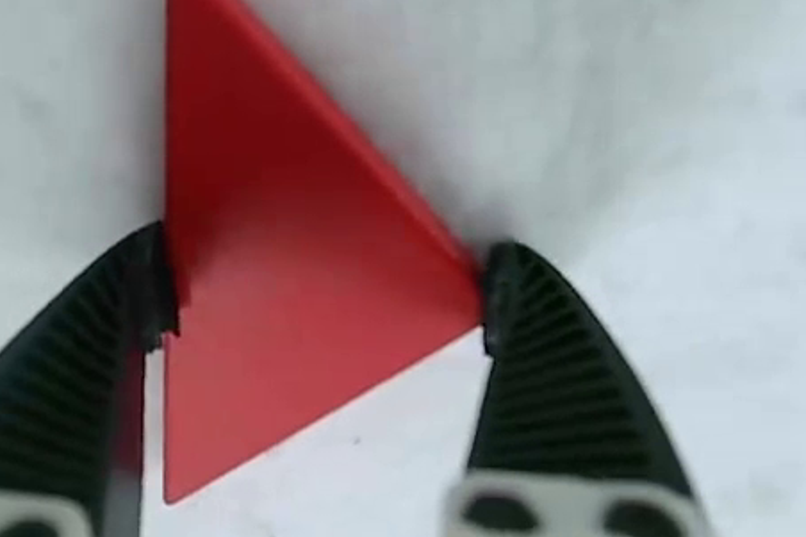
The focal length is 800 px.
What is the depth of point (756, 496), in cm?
13.8
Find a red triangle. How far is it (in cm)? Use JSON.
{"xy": [321, 280], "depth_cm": 12.5}
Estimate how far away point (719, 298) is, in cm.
12.0
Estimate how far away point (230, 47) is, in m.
0.106
